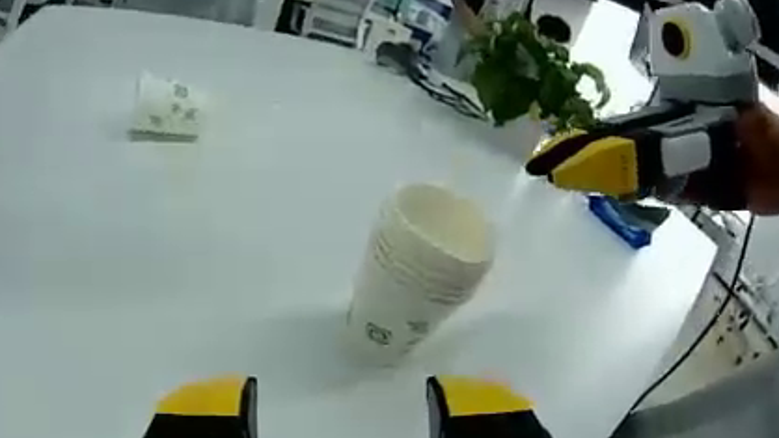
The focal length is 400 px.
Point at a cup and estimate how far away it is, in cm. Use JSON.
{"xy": [429, 256], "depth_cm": 20.0}
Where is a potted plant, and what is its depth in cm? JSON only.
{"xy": [524, 73], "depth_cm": 72.3}
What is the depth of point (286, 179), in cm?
43.1
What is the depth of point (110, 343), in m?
0.202
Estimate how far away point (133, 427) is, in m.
0.165
